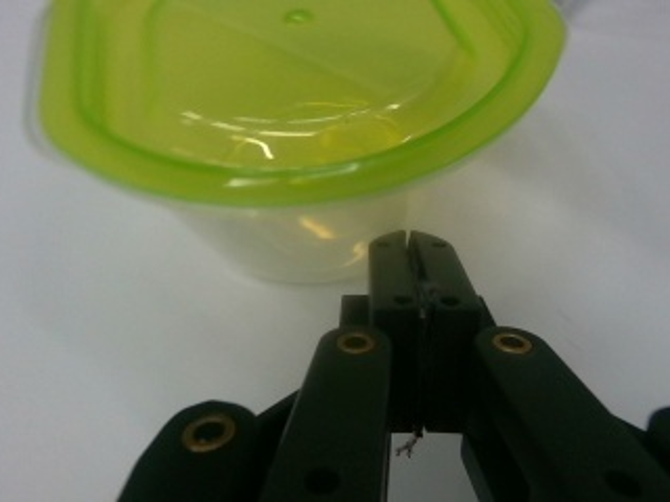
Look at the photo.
[request] please estimate depth for the container near column 285, row 116
I need it in centimeters.
[reply] 15.5 cm
[request] Estimate the camera's range to pixel column 55, row 51. I need it in centimeters.
[reply] 18.8 cm
[request] How far does the camera sit from pixel column 21, row 195? I need it in centimeters.
[reply] 15.5 cm
